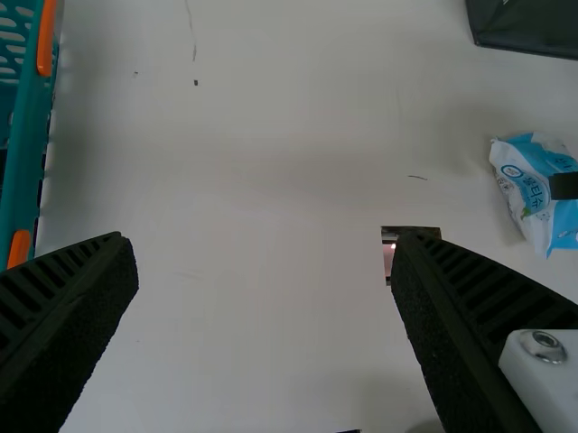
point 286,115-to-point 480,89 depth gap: 71mm
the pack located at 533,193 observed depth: 365mm
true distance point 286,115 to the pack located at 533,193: 271mm
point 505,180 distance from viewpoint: 402mm
